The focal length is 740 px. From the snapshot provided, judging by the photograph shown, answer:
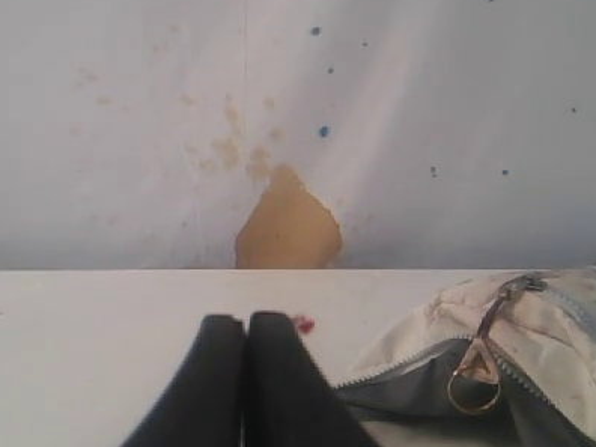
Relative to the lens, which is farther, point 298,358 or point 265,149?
point 265,149

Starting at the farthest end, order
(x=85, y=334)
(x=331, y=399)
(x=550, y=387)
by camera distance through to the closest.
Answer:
(x=85, y=334) > (x=550, y=387) > (x=331, y=399)

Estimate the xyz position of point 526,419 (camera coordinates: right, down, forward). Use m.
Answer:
(0.117, 0.100, 0.408)

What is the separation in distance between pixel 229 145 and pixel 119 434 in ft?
1.175

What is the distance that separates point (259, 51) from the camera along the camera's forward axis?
737mm

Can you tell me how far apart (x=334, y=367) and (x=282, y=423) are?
48.7 cm

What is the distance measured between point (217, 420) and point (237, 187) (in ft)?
2.321

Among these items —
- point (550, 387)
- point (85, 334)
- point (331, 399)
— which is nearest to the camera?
point (331, 399)

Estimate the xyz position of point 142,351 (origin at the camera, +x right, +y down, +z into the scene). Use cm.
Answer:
(-12.5, 10.2, 59.7)

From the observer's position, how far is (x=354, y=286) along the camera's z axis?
711mm

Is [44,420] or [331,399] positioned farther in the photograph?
[44,420]

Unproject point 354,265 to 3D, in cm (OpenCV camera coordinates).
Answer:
(6.1, 4.6, 82.6)

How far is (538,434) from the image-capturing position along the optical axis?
402 mm

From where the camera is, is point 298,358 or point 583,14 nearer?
point 298,358

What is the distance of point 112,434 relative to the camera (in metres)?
0.491

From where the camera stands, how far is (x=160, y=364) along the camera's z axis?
575mm

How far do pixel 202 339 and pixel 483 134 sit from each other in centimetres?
71.7

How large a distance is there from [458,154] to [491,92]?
0.232 ft

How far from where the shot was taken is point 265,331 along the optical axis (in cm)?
11.0

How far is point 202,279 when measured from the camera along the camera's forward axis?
28.74 inches

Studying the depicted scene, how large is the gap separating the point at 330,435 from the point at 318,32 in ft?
2.245

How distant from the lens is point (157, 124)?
0.759 metres

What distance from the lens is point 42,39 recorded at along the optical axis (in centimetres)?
72.0
